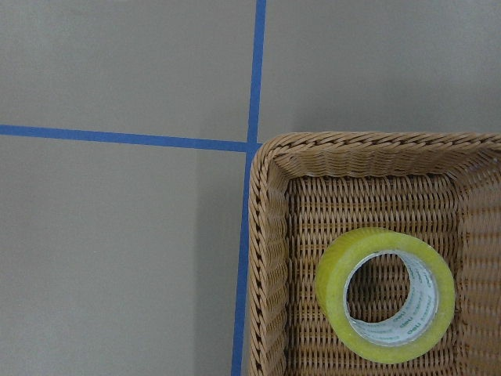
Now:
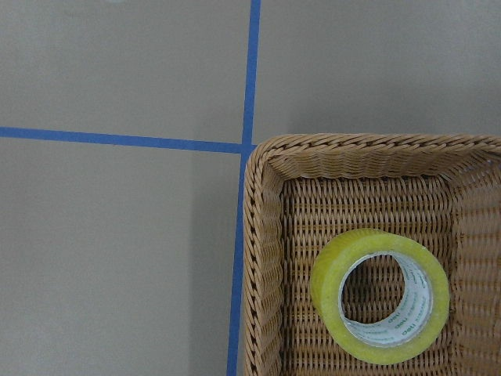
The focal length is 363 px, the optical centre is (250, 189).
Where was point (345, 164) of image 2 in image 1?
[351, 163]
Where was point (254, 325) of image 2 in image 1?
[259, 323]
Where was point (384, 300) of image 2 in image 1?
[389, 299]
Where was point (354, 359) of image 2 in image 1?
[359, 359]
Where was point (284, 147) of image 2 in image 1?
[289, 145]
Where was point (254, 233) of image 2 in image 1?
[260, 232]
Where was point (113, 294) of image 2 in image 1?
[119, 291]
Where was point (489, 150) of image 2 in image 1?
[496, 148]
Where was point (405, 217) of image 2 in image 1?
[410, 216]
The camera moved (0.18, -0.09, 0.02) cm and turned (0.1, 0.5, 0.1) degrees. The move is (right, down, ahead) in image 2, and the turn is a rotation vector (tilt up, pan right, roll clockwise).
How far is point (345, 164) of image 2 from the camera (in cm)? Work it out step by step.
In image 1: (351, 163)
Lens distortion: small
Corrected for the turn = (351, 163) rotated by (-0.1, -0.5, -0.1) degrees = (348, 164)
Disparity in x = 348 − 345 = 3 px, too small to triangulate
Estimated depth ≈ 33.4 cm
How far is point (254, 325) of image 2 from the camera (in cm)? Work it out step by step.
In image 1: (259, 323)
Lens distortion: small
Corrected for the turn = (259, 323) rotated by (-0.1, -0.5, -0.1) degrees = (256, 324)
Disparity in x = 256 − 254 = 2 px, too small to triangulate
Estimated depth ≈ 30.2 cm
